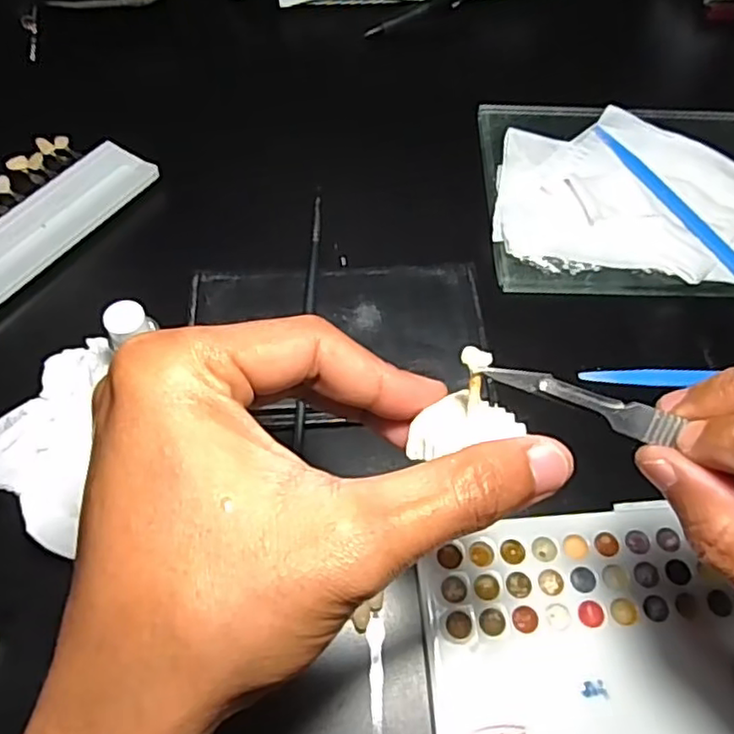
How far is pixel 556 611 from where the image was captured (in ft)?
0.878

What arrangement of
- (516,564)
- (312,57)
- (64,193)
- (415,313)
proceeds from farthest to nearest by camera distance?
(312,57)
(64,193)
(415,313)
(516,564)

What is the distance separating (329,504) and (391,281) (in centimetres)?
21.0

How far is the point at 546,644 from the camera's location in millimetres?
260

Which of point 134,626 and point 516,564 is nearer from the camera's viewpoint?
point 134,626

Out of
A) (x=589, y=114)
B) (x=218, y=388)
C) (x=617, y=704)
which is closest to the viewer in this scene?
(x=218, y=388)

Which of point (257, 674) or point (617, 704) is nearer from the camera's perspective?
point (257, 674)

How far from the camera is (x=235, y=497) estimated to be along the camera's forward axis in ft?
0.505

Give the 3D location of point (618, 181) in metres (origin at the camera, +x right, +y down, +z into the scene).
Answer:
(0.148, -0.109, 0.379)

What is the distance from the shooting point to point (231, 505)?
153 millimetres

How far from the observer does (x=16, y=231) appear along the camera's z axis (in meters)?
0.370

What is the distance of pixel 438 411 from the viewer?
0.638 feet

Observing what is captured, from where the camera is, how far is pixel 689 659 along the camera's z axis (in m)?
0.257

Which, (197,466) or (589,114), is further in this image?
(589,114)

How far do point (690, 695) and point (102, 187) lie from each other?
0.388 meters

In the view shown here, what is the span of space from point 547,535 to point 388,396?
0.446 feet

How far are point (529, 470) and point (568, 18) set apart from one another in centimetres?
52.0

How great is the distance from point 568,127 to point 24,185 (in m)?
0.338

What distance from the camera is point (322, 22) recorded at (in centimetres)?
48.8

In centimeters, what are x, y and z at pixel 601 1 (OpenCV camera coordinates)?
(20.3, -31.6, 55.6)

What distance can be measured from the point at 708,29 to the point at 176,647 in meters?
0.633

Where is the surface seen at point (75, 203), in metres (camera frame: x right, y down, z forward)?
(-0.167, -0.094, 0.379)

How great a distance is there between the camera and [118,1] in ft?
1.489
